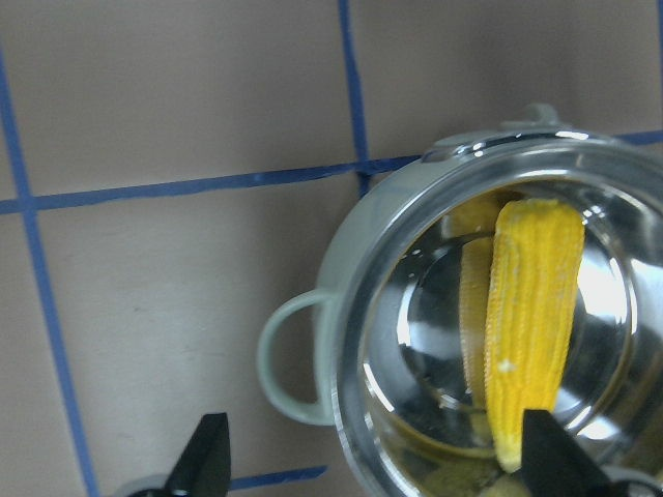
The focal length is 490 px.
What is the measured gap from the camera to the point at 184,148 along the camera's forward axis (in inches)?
13.34

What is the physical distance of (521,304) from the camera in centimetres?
29.4

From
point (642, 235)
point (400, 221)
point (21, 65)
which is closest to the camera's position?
point (400, 221)

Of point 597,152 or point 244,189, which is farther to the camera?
point 244,189

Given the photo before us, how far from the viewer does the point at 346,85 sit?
13.40 inches

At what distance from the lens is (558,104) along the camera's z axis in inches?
13.91

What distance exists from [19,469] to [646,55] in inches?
22.17

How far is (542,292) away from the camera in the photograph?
29.2cm

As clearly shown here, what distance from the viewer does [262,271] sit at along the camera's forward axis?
0.358 m

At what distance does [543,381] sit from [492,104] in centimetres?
19.5

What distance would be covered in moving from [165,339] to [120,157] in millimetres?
134

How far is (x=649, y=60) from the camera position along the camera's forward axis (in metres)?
0.353

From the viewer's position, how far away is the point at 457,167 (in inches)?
9.41

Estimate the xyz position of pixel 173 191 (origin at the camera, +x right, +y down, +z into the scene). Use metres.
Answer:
(-0.118, -0.040, 0.344)

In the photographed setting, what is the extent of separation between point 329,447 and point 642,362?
0.234 metres

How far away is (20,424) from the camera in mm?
363

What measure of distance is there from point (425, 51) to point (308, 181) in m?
0.123

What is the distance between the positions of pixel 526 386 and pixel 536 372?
11 millimetres

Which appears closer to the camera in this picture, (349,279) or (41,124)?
(349,279)

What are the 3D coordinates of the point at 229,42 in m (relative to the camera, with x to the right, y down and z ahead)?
(-0.075, -0.139, 0.329)

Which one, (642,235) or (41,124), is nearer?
(642,235)

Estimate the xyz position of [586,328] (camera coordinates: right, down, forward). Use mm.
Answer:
(171, 57, 336)

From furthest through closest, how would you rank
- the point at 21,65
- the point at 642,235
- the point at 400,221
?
the point at 21,65 > the point at 642,235 > the point at 400,221
